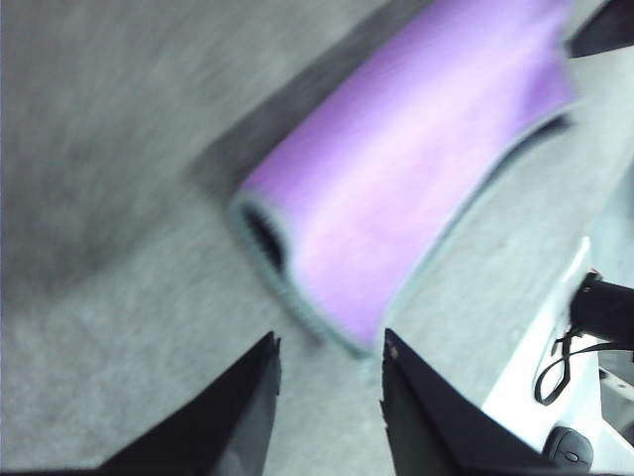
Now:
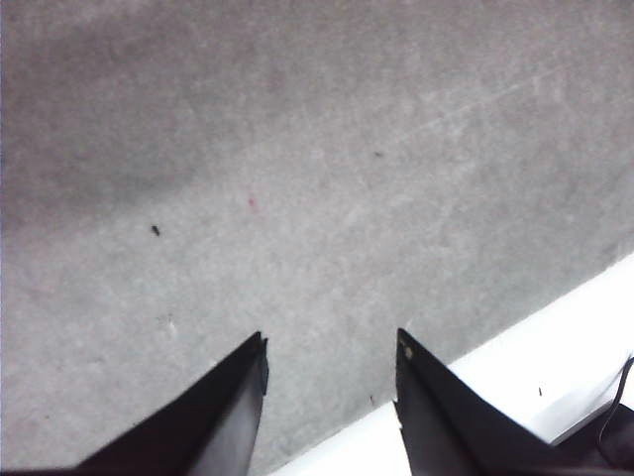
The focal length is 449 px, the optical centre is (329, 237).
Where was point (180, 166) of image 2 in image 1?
out of view
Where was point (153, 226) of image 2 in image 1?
out of view
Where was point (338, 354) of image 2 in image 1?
out of view
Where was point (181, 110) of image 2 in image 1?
out of view
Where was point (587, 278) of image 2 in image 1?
out of view
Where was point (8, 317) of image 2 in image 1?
out of view
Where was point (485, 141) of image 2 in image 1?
out of view
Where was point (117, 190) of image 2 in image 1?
out of view
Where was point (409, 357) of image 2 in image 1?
on the gripper
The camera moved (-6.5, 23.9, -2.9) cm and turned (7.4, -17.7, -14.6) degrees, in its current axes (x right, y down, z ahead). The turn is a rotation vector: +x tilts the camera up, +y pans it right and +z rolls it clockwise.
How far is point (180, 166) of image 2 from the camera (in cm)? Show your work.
Match in image 1: out of view, so can't triangulate
Depth ~ 19.4 cm
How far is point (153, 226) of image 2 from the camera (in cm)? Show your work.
Match in image 1: out of view, so can't triangulate
Depth ~ 19.6 cm
